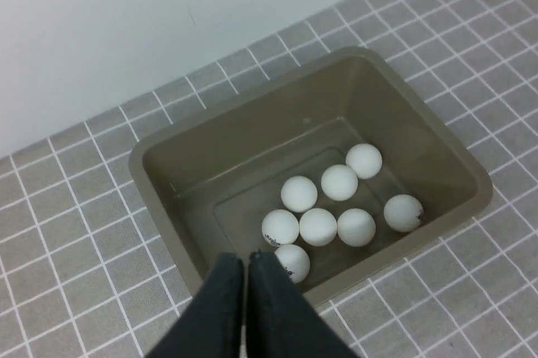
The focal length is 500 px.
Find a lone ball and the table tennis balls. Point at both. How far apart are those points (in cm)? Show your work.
Lone ball: at (403, 213), depth: about 52.3 cm
Table tennis balls: at (318, 226), depth: about 51.6 cm
Offset in the image plane: about 9.0 cm
Depth offset = 52.3 - 51.6 = 0.7 cm
Total distance = sqrt(offset in the image plane^2 + depth offset^2) = sqrt(9.0^2 + 0.7^2) = 9.0 cm
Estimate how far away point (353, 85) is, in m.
0.588
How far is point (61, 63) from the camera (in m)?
0.524
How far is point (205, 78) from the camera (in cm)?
65.7
